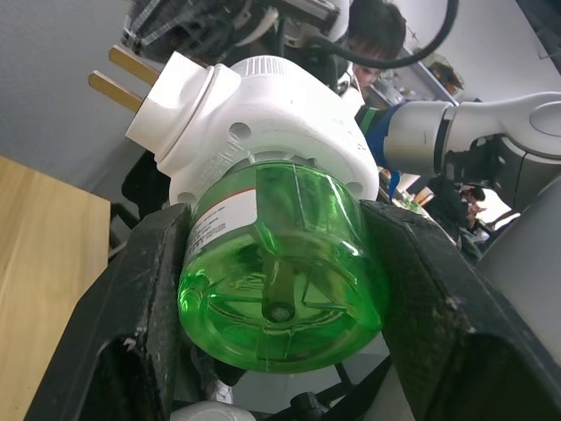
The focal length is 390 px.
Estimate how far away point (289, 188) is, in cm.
8.6
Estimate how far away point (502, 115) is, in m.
0.271
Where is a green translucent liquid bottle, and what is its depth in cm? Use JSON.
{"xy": [283, 294], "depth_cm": 8.1}
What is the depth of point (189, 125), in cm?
10.1
